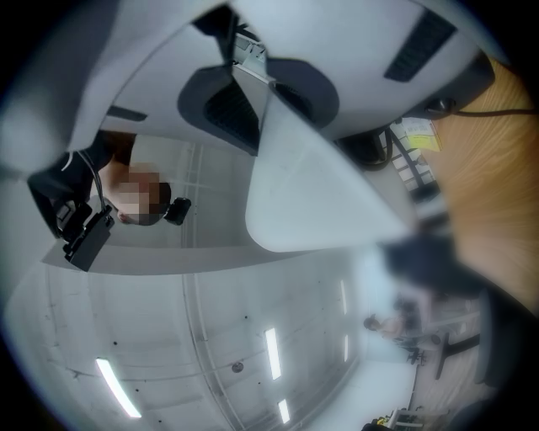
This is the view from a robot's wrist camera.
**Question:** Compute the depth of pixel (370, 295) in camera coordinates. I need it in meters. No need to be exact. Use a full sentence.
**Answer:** Pixel (370, 295) sits 3.4 m from the camera.

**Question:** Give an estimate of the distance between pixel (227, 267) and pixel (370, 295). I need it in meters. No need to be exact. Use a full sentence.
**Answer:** The distance of pixel (227, 267) from pixel (370, 295) is about 5.2 m.

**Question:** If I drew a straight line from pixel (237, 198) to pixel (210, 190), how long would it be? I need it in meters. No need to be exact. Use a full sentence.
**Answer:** The straight-line distance between pixel (237, 198) and pixel (210, 190) is 0.6 m.

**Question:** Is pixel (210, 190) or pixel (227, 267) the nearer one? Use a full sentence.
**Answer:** In this photo, of pixel (210, 190) and pixel (227, 267), the one closer to the camera is pixel (227, 267).

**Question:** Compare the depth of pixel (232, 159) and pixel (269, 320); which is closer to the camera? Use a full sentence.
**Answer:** Comparing how far pixel (232, 159) and pixel (269, 320) are from the camera, the nearer is pixel (269, 320).

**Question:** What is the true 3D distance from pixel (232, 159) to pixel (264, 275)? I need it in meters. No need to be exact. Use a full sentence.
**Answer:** The vector from pixel (232, 159) to pixel (264, 275) has a length of 3.2 m.

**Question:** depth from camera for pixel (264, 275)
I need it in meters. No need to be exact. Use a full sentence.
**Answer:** The distance between the lens and pixel (264, 275) is 3.0 m.

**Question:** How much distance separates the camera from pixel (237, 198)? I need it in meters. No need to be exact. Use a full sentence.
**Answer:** The range from the camera to pixel (237, 198) is 3.0 m.

